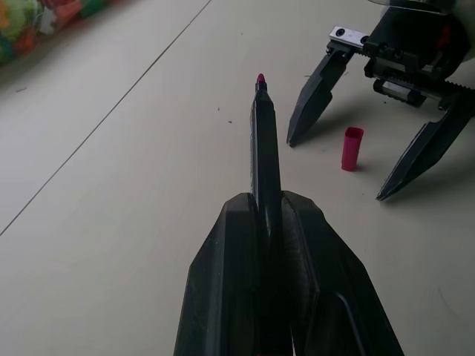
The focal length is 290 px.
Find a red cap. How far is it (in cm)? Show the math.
Position in the image: (353, 133)
Edge pixels: (348, 171), (355, 127)
Span in pixels = √((355 - 348)² + (171 - 127)²) = 45 px
True span ≈ 2.9 cm
Depth = focal length × true span / span in pixels = 290 × 2.9 / 45 = 18.7 cm
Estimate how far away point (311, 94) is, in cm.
20.3
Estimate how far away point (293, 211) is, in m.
0.07
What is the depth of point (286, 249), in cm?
7.8
